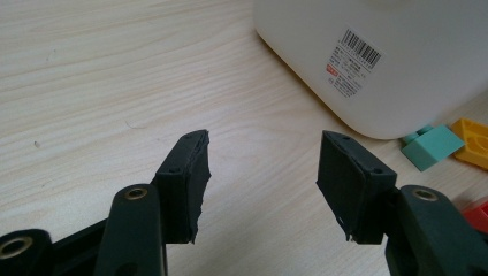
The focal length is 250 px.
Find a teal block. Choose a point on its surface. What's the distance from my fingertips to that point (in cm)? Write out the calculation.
Where the fingertips would meet: pixel (265, 154), depth ≈ 11.4 cm
Teal block: pixel (433, 145), depth ≈ 16.2 cm
Forward = object depth - fingertip depth = 16.2 - 11.4 = 4.8 cm
Right of the fingertips ≈ 11.5 cm
Down from the fingertips ≈ -0.3 cm
Total distance = sqrt(forward^2 + right^2 + down^2) = sqrt(4.8^2 + 11.5^2 + (-0.3)^2) = 12.5 cm
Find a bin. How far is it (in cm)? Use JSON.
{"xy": [404, 52], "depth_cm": 11.9}
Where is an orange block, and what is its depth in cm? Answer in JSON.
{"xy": [474, 138], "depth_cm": 17.5}
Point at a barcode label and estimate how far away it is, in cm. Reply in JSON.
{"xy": [352, 64], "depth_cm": 14.3}
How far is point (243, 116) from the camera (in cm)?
17.7
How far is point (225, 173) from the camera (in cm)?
15.1
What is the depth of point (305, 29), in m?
0.16
